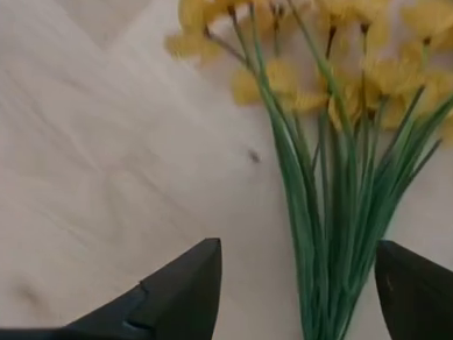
If this photo were rotated 180 degrees, which side would the blossoms @ (383, 77) be on, right or left?

left

Which way does the bunched green stems @ (340, 256) travel if it's shoved outward, away from the photo's middle, left or right?

right

